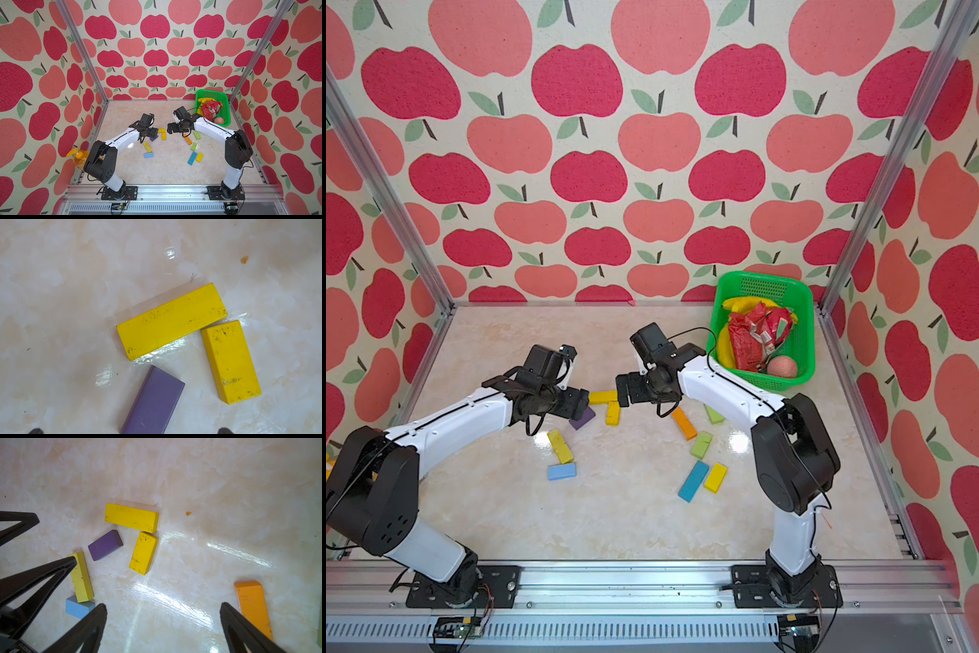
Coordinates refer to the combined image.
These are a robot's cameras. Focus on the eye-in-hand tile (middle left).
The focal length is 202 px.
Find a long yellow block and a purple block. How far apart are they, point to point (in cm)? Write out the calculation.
Long yellow block: at (171, 321), depth ≈ 16.6 cm
Purple block: at (151, 412), depth ≈ 15.7 cm
Gap across the image ≈ 6.8 cm
Depth gap = 16.6 − 15.7 = 0.9 cm
Total distance = √(gap across the image² + depth gap²) = √(6.8² + 0.9²) = 6.9 cm
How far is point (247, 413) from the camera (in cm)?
17.3
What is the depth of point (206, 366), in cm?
17.7
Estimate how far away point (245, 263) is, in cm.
19.0
